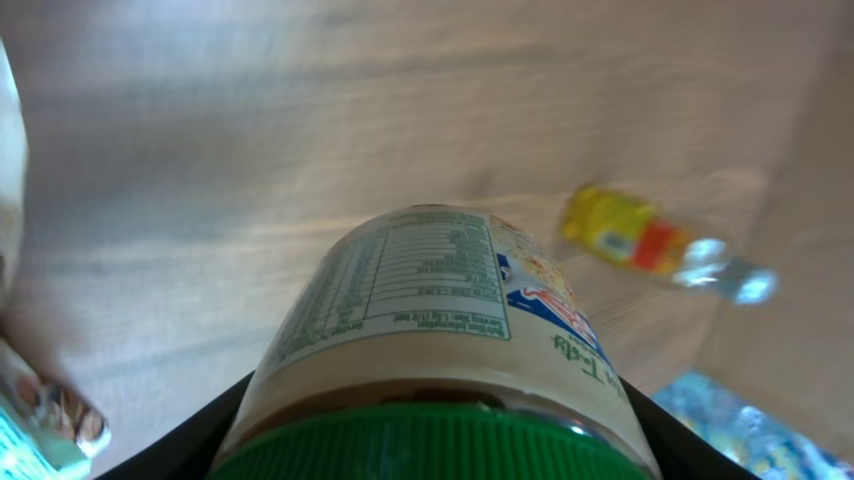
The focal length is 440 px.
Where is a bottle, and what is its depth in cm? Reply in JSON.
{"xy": [633, 235], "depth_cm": 36.8}
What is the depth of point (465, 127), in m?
0.310
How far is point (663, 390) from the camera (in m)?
0.944
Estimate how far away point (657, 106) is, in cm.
43.5
